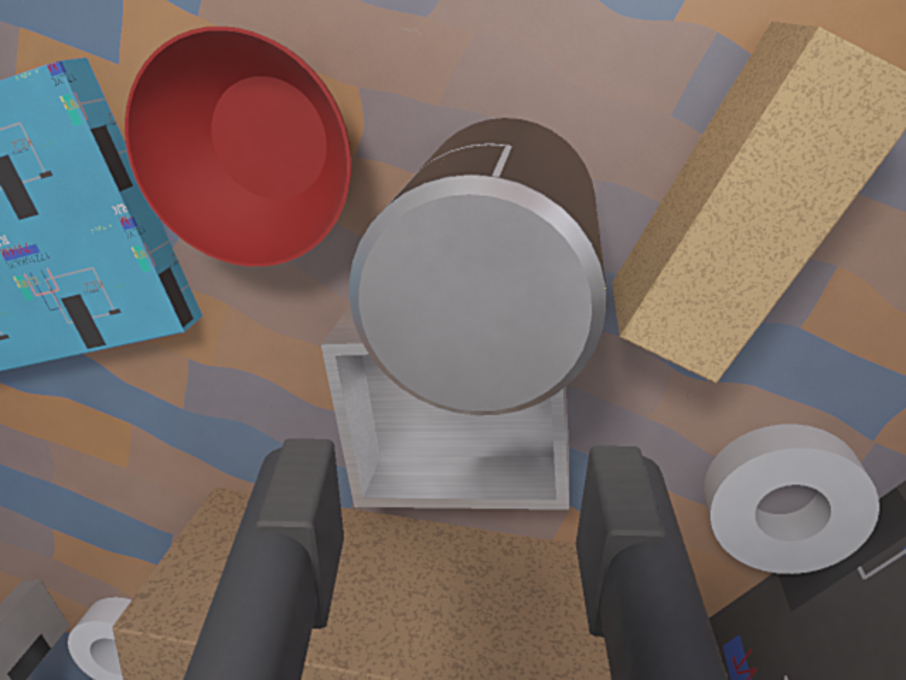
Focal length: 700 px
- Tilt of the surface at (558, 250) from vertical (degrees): 90
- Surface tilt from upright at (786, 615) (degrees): 0
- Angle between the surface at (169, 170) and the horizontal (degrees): 61
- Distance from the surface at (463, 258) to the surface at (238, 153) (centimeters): 15
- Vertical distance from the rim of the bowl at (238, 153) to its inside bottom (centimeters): 3
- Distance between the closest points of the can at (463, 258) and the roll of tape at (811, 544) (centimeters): 12
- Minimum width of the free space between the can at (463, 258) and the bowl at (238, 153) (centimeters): 2
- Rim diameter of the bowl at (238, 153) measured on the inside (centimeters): 9
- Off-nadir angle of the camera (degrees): 27
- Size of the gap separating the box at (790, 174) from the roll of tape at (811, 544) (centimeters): 6
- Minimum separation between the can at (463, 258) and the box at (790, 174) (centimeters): 2
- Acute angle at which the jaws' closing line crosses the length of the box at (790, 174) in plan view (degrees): 67
